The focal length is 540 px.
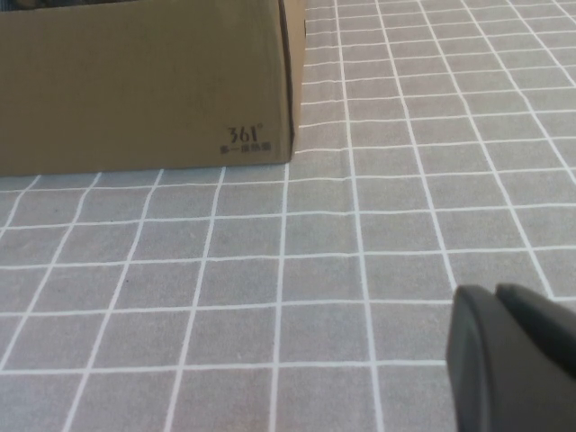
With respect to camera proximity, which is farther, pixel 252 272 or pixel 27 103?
pixel 27 103

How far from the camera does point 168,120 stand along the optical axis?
38.3cm

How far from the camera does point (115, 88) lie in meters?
0.37

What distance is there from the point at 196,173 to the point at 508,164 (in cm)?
22.4

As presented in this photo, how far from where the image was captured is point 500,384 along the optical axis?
0.235 ft

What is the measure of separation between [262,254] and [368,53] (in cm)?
30.1

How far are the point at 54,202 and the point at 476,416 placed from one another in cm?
35.5

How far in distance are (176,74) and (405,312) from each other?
211mm

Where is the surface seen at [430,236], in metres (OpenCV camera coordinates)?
(0.092, 0.009, 0.333)

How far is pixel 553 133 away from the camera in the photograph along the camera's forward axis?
0.41 meters

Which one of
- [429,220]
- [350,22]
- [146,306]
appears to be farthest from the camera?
[350,22]

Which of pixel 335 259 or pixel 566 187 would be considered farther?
pixel 566 187

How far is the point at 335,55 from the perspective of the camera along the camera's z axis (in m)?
0.55

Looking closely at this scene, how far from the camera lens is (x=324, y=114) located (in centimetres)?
45.7

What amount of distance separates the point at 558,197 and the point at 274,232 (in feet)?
0.61

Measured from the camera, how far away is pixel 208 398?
0.26 meters

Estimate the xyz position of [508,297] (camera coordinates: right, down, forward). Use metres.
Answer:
(0.045, 0.015, 0.107)

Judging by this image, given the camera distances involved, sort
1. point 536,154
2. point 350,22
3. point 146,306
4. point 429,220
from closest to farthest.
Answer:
point 146,306 < point 429,220 < point 536,154 < point 350,22

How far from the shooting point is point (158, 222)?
36.3cm

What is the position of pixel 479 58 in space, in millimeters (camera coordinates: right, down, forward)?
(187, -153, 513)

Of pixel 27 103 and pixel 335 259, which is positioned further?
pixel 27 103

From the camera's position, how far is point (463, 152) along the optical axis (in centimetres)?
39.9

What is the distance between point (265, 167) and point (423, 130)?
0.423 ft
